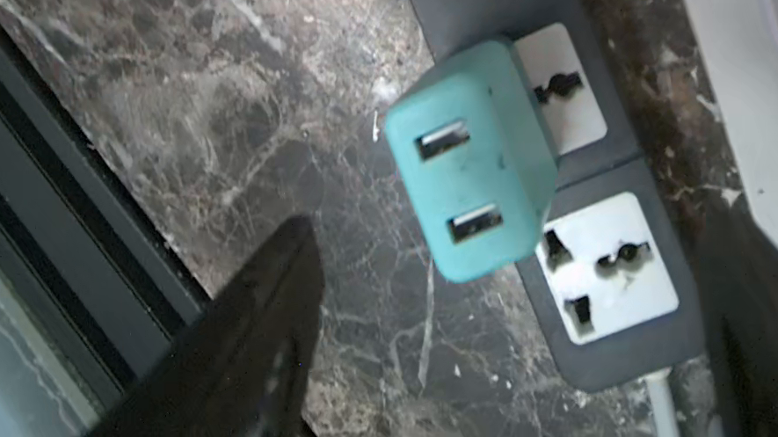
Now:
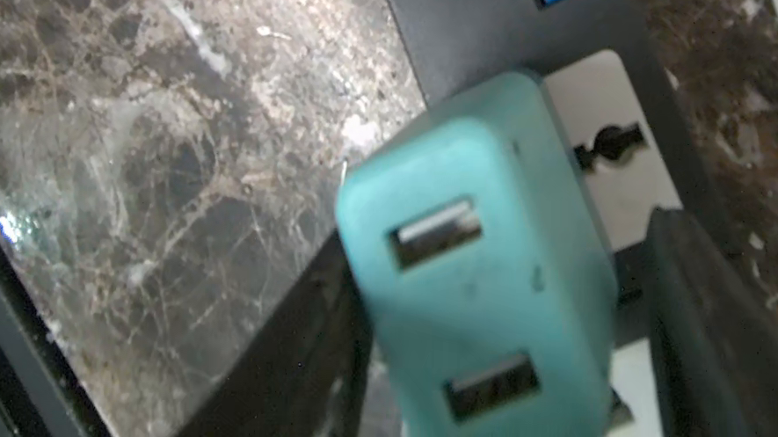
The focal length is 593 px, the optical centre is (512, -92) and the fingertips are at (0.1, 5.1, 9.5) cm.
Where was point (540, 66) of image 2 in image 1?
[511, 34]
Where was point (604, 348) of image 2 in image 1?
[541, 202]
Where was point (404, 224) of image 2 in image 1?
[424, 134]
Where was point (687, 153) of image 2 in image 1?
[615, 93]
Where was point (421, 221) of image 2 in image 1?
[434, 132]
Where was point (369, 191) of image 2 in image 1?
[403, 115]
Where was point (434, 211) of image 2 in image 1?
[442, 127]
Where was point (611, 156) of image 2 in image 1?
[561, 93]
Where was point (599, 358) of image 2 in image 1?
[536, 205]
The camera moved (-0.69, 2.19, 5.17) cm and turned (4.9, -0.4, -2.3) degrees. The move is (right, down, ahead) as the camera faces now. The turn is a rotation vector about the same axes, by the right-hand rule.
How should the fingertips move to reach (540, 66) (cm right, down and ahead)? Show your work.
In image 1: (511, 34)
Lens distortion: small
Without the rotation = (511, 34) rotated by (-4.9, 0.4, 2.3) degrees = (509, 88)
Shift in x = 509 - 540 = -31 px
Pixels from centre = 509 - 512 = -3 px
Depth = (focal length * move right - pixels from centre * move ahead) / shift = (593 * (-0.69) - (-3) * 5.17) / (-31) = (-409.17 - (-15.51)) / (-31) = -393.66 / (-31) = 12.7 cm
Right of the camera ~ 0.6 cm
Down from the camera ~ 3.2 cm
From the fingertips = (right, down, depth) - fingertips = (0.6, 3.2, 12.7) - (0.1, 5.1, 9.5) = (0.5, -1.9, 3.2) cm
Would closing now pinch that exact spot? no
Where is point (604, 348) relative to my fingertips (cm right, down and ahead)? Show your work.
In image 1: (541, 202)
Lens distortion: small, but non-square pixels can throw off triangulation
Depth by eye ~ 7.9 cm
Right of the camera ~ 1.2 cm
Down from the camera ~ 5.5 cm
From the fingertips = (right, down, depth) - fingertips = (1.2, 5.5, 7.9) - (0.1, 5.1, 9.5) = (1.1, 0.4, -1.6) cm
Would closing now pinch that exact spot? yes
